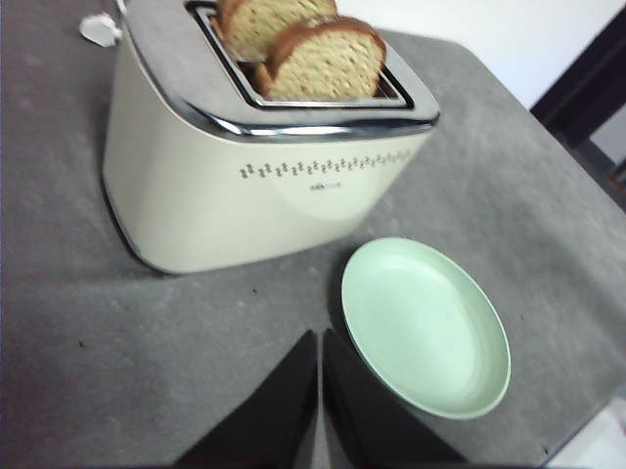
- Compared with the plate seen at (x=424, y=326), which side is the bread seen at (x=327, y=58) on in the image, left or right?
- left
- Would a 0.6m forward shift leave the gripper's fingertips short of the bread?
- no
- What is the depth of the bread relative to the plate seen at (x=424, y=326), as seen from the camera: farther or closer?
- closer
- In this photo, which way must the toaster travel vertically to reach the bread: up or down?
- up
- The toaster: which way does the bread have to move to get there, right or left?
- left
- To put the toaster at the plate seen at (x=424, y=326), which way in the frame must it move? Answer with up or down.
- down
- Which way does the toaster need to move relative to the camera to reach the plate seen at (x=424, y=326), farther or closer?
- farther
